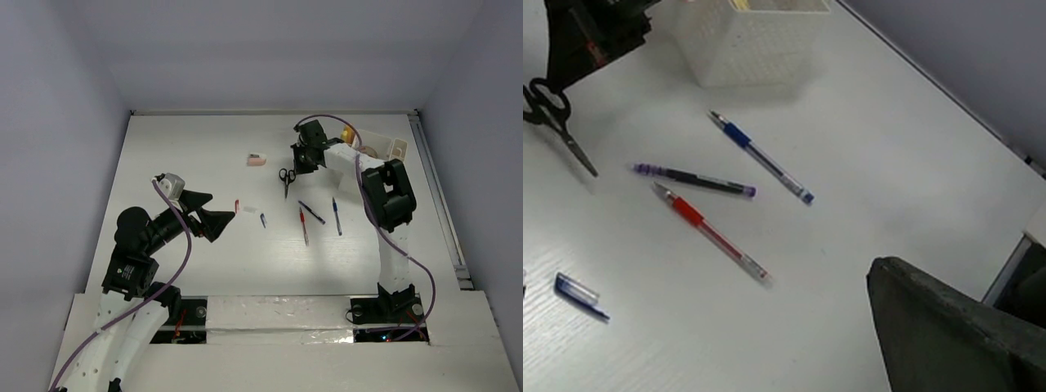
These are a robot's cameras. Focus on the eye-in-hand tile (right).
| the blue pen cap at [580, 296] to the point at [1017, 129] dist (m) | 0.658 |
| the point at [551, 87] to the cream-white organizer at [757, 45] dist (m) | 0.209 |
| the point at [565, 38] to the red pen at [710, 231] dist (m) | 0.199 |
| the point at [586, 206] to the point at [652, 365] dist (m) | 0.141 |
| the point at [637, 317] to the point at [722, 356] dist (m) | 0.070 |
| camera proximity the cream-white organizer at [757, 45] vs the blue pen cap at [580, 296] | blue pen cap |
